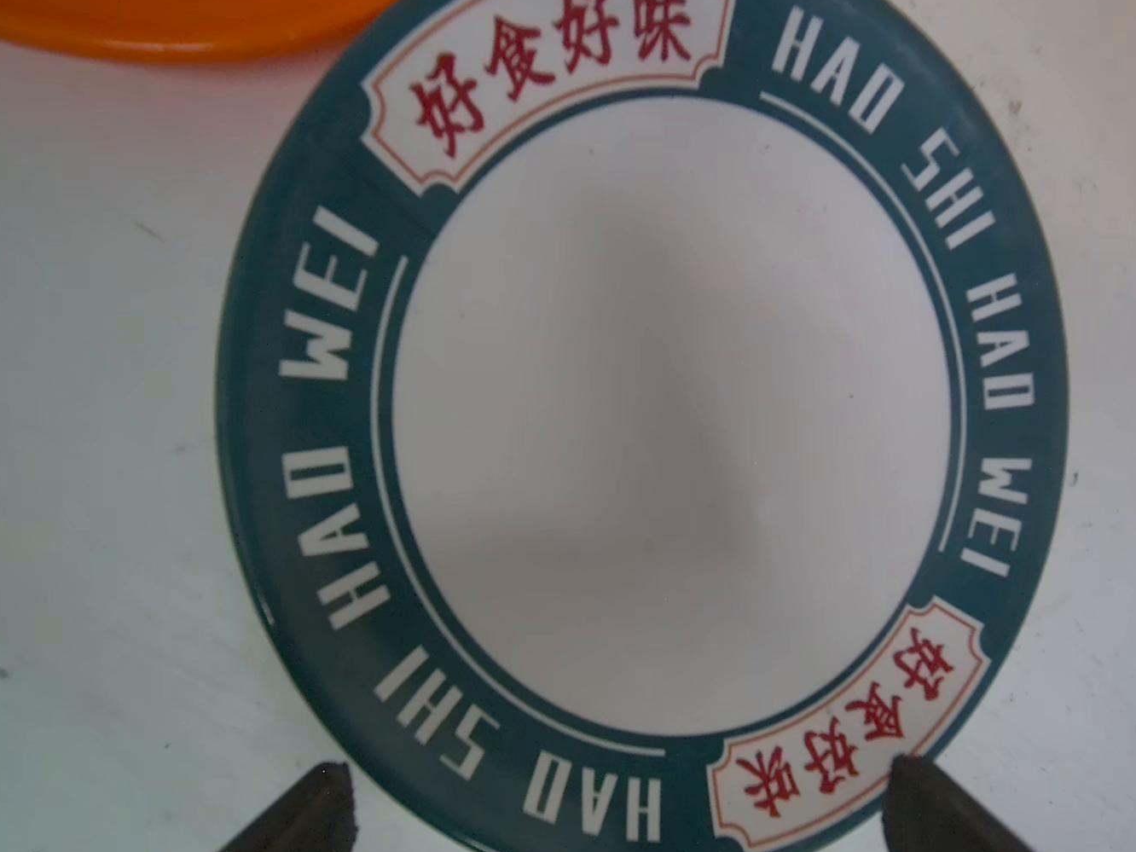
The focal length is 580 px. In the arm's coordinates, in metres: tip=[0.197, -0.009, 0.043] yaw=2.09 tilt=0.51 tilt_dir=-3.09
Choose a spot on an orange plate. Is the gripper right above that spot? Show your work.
Orange plate: at (126, 5)
Spot straight below the gripper: (585, 721)
Gap right in the picture: about -0.075 m
Gap up in the picture: about 0.118 m
Picture right, in the arm's axes = (cos(yaw), sin(yaw)) = (cos(2.09), sin(2.09)) = (-0.496, 0.868)
Picture up, in the arm's axes = (-sin(yaw), cos(yaw)) = (-0.868, -0.496)
Move = gap right * picture right + gap up * picture up = -0.075 * (-0.496, 0.868) + 0.118 * (-0.868, -0.496) = (-0.065, -0.124) m
Goal = tip + move = (0.197, -0.009) + (-0.065, -0.124) = (0.132, -0.133) m
Length of the move = sqrt((-0.065)^2 + (-0.124)^2) = 0.140 m
Lined up (within 0.02 m)? 0.140 >= 0.02, so no
